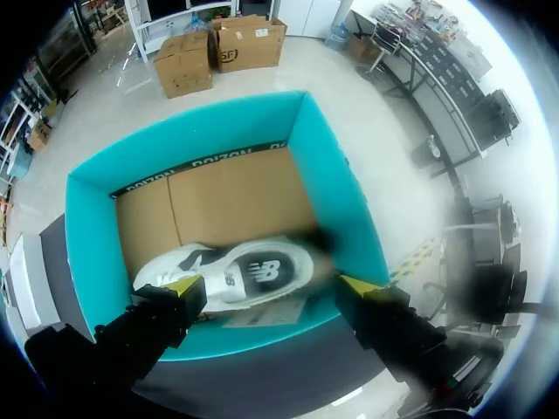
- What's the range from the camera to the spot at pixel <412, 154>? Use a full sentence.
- From the viewpoint of this photo, the spot at pixel <412, 154> is 1.47 metres away.
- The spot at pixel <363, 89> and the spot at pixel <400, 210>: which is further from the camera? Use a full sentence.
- Between the spot at pixel <363, 89> and the spot at pixel <400, 210>, the object deeper in the scene is the spot at pixel <363, 89>.
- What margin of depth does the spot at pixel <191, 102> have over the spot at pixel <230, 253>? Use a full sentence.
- From the camera, the spot at pixel <191, 102> is more distant than the spot at pixel <230, 253> by 1.01 metres.
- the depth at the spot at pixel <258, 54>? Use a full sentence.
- The camera is separated from the spot at pixel <258, 54> by 1.25 metres.
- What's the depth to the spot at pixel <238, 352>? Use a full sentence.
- The camera sees the spot at pixel <238, 352> at a depth of 0.15 metres.
